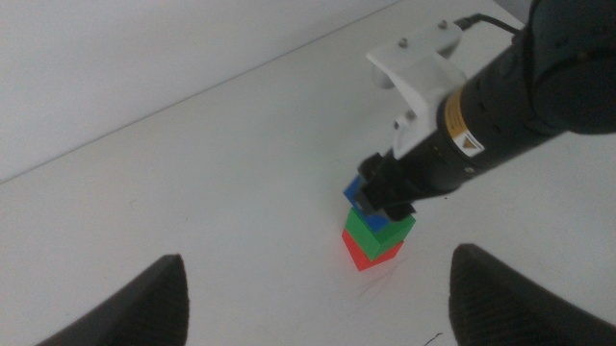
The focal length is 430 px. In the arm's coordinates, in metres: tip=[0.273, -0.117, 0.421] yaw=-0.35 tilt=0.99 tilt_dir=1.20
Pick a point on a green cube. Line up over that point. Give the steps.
Green cube: at (375, 241)
Going straight down, the gripper lands: below the image
Error right in the image ~ 0.072 m
Error up in the image ~ 0.158 m
Image right, in the arm's axes = (cos(yaw), sin(yaw)) = (cos(-0.35), sin(-0.35)) = (0.939, -0.343)
Image up, in the arm's axes = (-sin(yaw), cos(yaw)) = (0.343, 0.939)
Move = error right * image right + error up * image up = 0.072 * (0.939, -0.343) + 0.158 * (0.343, 0.939) = (0.122, 0.124) m
Goal = tip + move = (0.273, -0.117) + (0.122, 0.124) = (0.395, 0.007) m
Distance to move = sqrt(0.122**2 + 0.124**2) = 0.174 m
Lined up already (within 0.02 m)? 0.174 >= 0.02, so no
